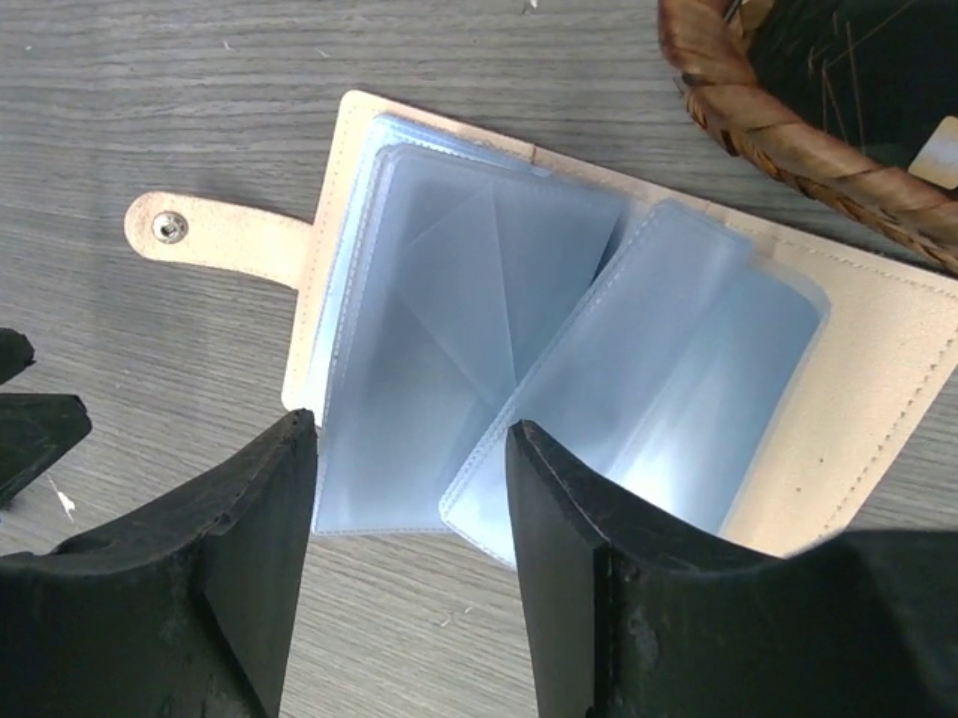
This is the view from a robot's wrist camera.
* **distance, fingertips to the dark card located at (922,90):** 0.121 m
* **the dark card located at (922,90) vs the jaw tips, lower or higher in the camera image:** higher
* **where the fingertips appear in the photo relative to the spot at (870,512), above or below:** above
